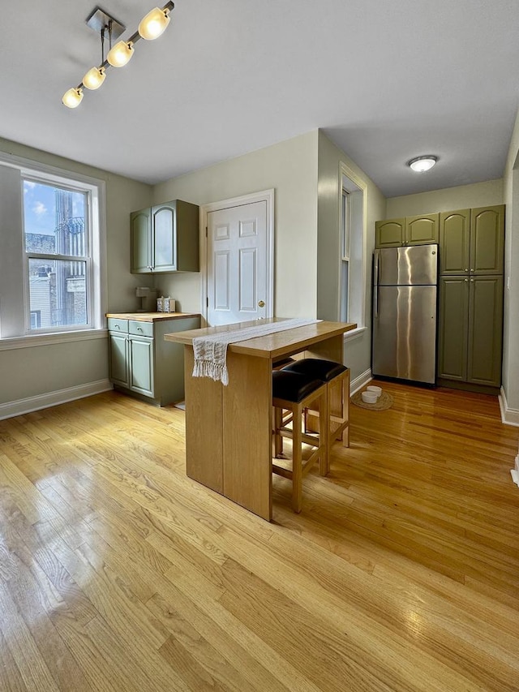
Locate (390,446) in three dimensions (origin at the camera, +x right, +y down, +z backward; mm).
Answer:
(995, 764, -2445)

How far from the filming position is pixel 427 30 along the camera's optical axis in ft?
5.61

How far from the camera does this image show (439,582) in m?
1.30

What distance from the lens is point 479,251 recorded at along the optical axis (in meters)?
3.70

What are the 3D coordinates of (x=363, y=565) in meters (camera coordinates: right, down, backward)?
(0.45, 0.94, -1.38)

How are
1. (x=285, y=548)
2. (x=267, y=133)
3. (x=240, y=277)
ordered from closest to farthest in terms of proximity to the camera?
(x=285, y=548) < (x=267, y=133) < (x=240, y=277)

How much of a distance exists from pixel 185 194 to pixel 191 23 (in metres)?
2.22

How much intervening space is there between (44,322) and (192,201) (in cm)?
209

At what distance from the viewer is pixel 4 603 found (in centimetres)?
120

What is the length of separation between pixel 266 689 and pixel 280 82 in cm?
300

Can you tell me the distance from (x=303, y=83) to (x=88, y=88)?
139cm

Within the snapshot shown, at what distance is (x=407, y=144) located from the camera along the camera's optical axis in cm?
299

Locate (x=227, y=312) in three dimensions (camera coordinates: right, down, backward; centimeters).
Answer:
(-35, -37, -354)

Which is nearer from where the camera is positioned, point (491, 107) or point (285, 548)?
point (285, 548)

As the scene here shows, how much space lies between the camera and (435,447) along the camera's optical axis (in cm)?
244

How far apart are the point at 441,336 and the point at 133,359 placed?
12.1ft

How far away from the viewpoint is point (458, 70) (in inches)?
79.4

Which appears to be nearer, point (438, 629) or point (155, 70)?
point (438, 629)

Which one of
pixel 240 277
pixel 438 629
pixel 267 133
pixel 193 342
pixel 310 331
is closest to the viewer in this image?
pixel 438 629

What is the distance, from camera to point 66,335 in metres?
3.44

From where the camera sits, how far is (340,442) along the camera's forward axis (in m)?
2.50

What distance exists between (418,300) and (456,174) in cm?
150

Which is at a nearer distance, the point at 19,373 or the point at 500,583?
the point at 500,583
